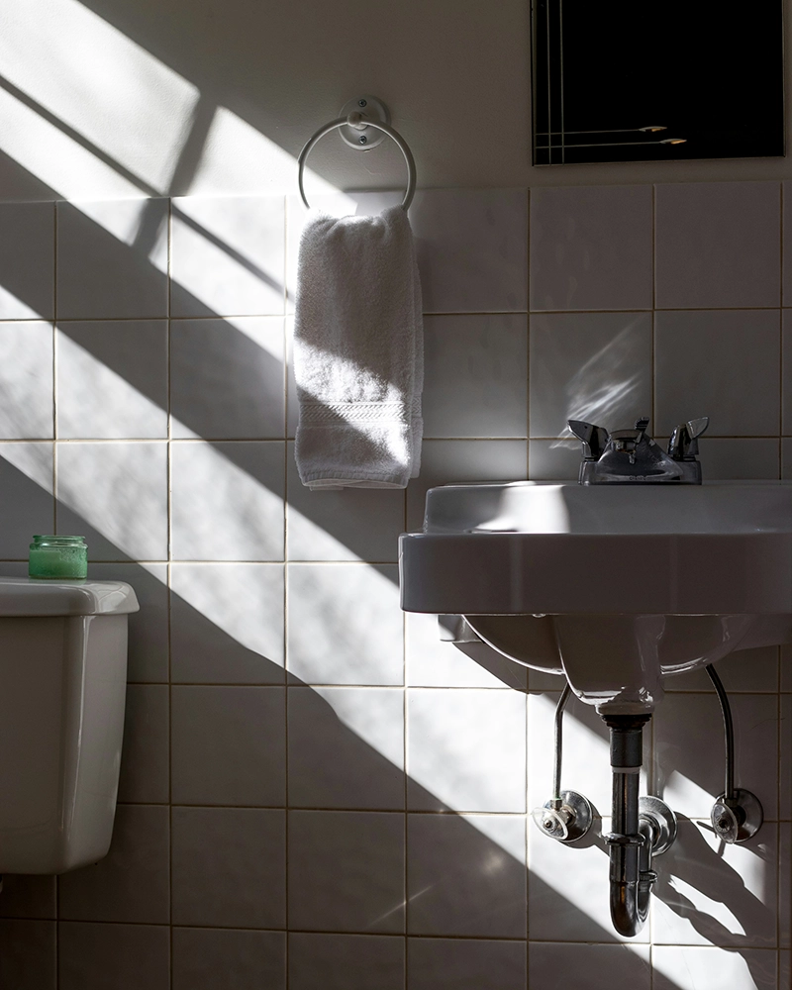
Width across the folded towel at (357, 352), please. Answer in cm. roughly 16.5 cm
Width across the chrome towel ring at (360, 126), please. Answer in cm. roughly 15.7 cm
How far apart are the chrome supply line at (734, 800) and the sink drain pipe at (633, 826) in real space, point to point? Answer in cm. roughly 17.4 cm
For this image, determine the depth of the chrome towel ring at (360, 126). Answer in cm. roughly 198.4 cm
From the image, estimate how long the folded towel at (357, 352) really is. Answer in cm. roughly 34.5 cm
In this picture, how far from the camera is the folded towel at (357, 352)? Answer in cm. roughly 191.0 cm
